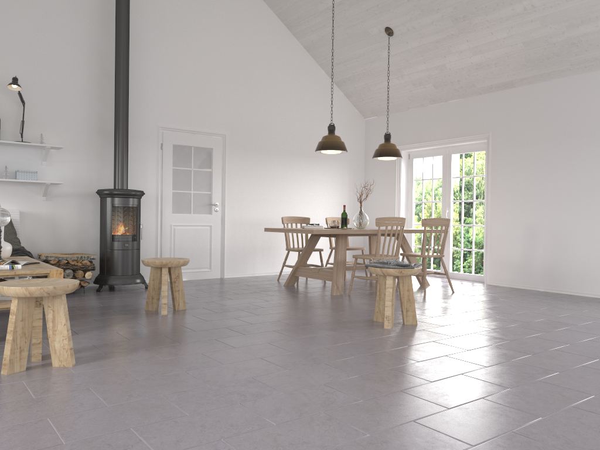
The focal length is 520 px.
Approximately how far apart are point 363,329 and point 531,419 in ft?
6.20

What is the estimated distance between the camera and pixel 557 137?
6403mm

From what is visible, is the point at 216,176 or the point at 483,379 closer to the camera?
the point at 483,379

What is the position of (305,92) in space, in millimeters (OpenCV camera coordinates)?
(89, -2127, 8326)

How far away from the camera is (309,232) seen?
228 inches

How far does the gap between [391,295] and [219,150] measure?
411cm

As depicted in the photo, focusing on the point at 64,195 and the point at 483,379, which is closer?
the point at 483,379

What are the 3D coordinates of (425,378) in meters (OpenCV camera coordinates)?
(0.68, 0.84, 2.83)

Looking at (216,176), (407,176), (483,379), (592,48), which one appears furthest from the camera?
(407,176)

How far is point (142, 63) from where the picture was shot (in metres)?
6.74

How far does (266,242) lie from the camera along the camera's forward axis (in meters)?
7.93

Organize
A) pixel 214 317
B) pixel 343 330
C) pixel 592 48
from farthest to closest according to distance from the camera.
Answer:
pixel 592 48 > pixel 214 317 > pixel 343 330

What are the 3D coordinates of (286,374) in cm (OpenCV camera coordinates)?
(-7, 83, 287)

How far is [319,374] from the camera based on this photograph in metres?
2.89

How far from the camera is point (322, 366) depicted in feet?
9.98

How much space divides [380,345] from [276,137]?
5041mm

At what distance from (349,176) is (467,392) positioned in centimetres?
653

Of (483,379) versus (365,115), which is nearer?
(483,379)

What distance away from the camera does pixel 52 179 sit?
6.12 m

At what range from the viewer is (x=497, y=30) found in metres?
6.24

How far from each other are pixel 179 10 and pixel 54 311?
209 inches

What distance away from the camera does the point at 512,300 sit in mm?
5688

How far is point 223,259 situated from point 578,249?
4.62m
